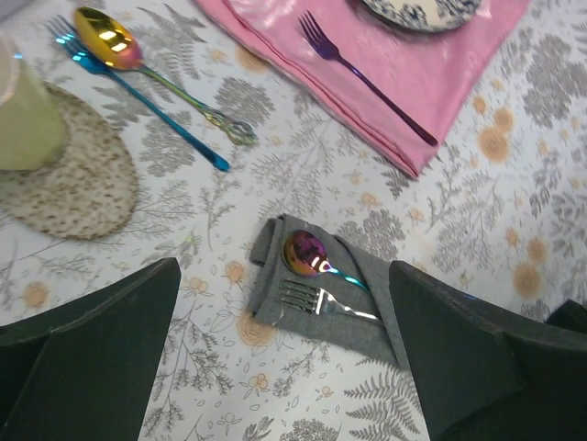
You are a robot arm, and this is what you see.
the silver fork near (298, 296) camera distance: 339 millimetres
the spoon near (105, 37) vs the napkin near (365, 337) nearest fingers: the napkin
the silver fork near (298, 296) side-to-side offset: 12 millimetres right
